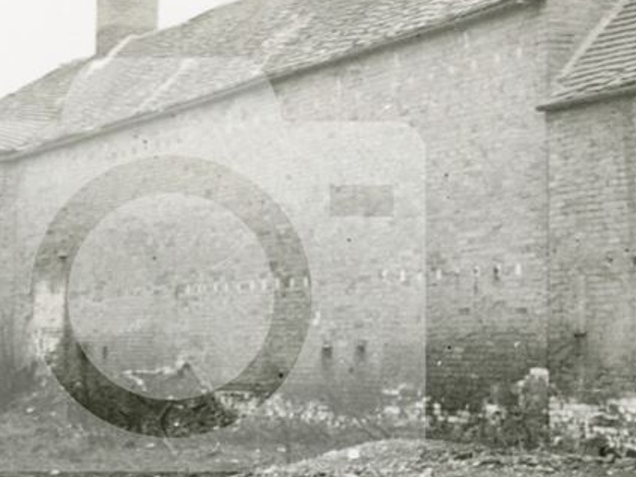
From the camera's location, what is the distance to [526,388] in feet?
58.9

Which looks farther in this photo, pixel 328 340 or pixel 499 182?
pixel 328 340

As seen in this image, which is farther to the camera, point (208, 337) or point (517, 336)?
point (208, 337)

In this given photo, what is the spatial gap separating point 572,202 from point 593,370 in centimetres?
201

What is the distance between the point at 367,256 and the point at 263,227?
3.24 m

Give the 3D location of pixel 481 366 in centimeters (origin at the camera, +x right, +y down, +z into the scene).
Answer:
(208, 164, 1870)

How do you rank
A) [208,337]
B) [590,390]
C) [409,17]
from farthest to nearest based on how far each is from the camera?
1. [208,337]
2. [409,17]
3. [590,390]

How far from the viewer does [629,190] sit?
16602 mm

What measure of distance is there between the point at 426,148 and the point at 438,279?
187 cm

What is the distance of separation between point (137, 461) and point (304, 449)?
2.86 meters

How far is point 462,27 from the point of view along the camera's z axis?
19.7 meters

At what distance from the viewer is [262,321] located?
78.6 feet

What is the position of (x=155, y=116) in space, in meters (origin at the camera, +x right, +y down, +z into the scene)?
(-3.00, -2.25, 26.65)

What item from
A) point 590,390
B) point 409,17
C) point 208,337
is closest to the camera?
point 590,390

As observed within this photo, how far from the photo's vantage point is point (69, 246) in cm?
2956

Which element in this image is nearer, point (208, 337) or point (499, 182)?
point (499, 182)

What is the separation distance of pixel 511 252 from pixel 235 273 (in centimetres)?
732

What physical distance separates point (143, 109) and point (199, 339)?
4741 millimetres

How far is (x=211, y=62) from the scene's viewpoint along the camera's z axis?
1086 inches

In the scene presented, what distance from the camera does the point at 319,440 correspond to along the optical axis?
72.3ft

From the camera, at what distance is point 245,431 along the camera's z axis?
2369 centimetres

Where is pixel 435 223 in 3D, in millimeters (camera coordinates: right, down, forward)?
(1587, -199, 19997)

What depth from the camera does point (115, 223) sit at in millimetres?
28301
